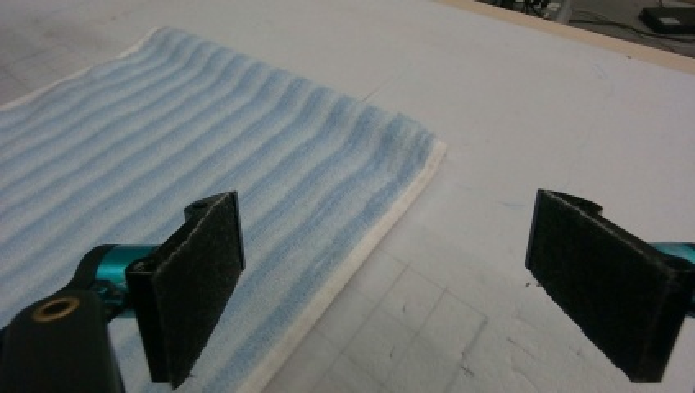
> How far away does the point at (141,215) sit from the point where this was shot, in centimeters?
It's roughly 18.4 cm from the lens.
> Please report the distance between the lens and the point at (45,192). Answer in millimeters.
Maybe 196 mm.
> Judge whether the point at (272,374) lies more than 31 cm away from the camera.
nope
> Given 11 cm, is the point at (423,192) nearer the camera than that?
nope
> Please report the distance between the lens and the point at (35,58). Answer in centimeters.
Estimated at 29.2 cm.
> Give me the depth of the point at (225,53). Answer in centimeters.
Around 28.9 cm.
